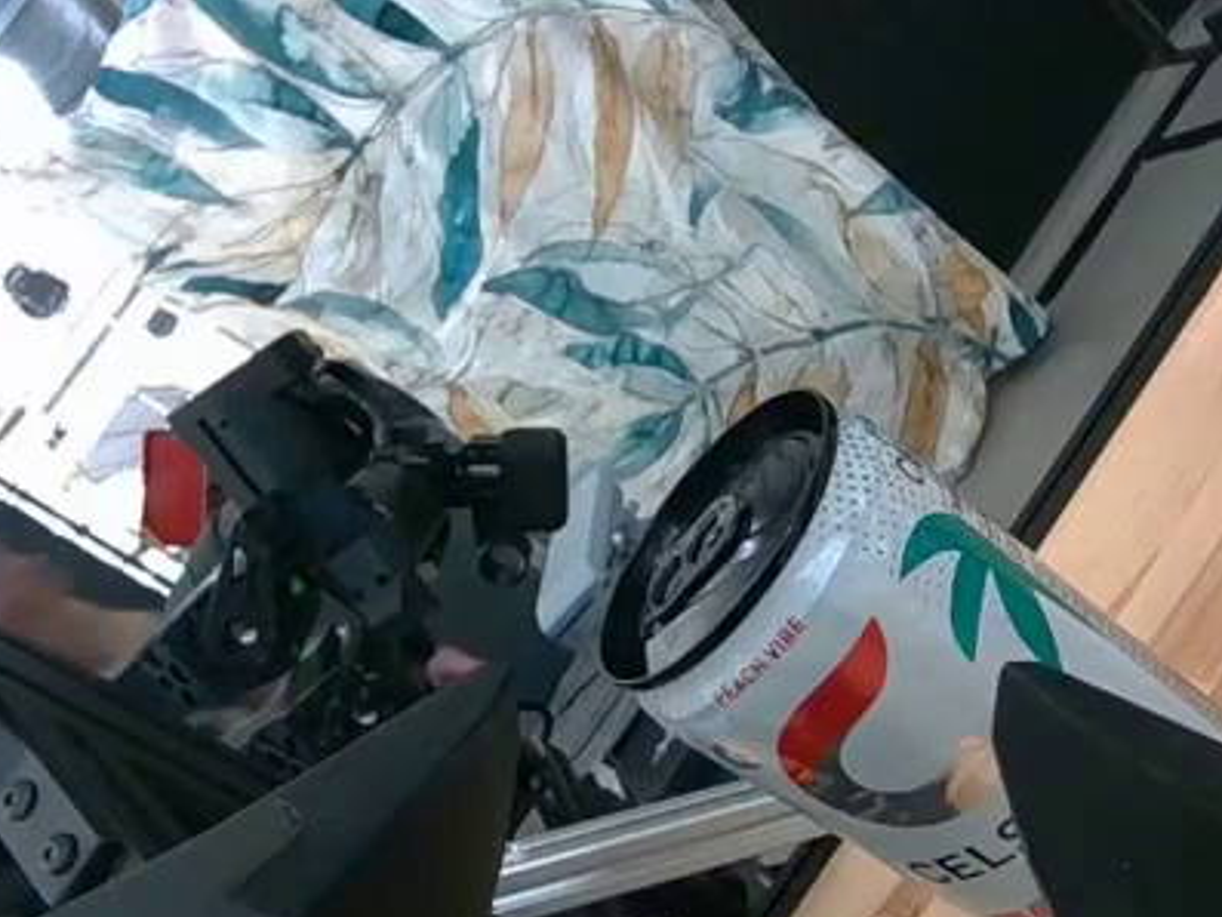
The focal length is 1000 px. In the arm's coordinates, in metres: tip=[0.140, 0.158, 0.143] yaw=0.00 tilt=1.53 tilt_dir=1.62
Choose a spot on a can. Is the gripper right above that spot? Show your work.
Can: at (891, 675)
Going straight down, the gripper lands: below the image
Offset right in the image ≈ 0.003 m
Offset up in the image ≈ 0.024 m
Image right, in the arm's axes = (cos(yaw), sin(yaw)) = (cos(0.00), sin(0.00)) = (1.000, 0.000)
Image up, in the arm's axes = (-sin(yaw), cos(yaw)) = (0.000, 1.000)
Move = offset right × image right + offset up × image up = 0.003 × (1.000, 0.000) + 0.024 × (0.000, 1.000) = (0.003, 0.024) m
New position = tip + move = (0.140, 0.158) + (0.003, 0.024) = (0.143, 0.182) m
Length of the move = √(0.003² + 0.024²) = 0.024 m
Lined up (within 0.02 m)? 0.024 ≥ 0.02, so no
